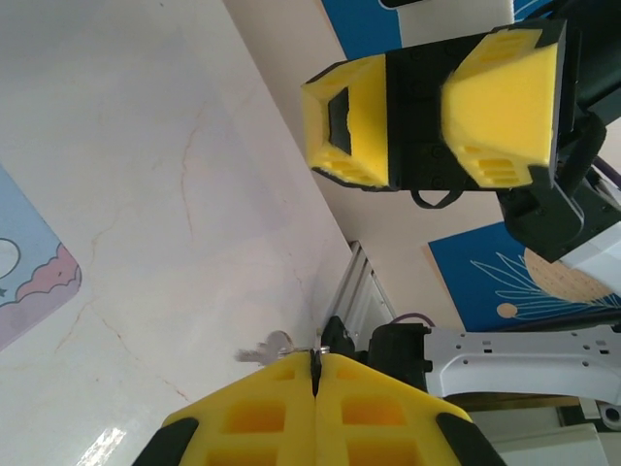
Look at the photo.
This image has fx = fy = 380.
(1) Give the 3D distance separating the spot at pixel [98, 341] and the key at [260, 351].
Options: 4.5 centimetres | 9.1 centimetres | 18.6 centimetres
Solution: 18.6 centimetres
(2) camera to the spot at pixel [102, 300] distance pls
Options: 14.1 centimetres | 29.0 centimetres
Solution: 29.0 centimetres
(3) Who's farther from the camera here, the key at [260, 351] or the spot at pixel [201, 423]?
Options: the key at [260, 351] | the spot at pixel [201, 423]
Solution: the key at [260, 351]
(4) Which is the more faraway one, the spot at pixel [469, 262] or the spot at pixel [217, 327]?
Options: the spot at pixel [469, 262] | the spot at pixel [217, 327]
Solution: the spot at pixel [469, 262]
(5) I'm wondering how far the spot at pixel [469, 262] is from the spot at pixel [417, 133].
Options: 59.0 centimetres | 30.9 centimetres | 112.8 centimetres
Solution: 59.0 centimetres
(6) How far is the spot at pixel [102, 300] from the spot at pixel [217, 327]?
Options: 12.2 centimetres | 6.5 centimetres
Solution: 12.2 centimetres
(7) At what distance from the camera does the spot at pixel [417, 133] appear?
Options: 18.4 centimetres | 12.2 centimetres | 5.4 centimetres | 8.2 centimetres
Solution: 18.4 centimetres
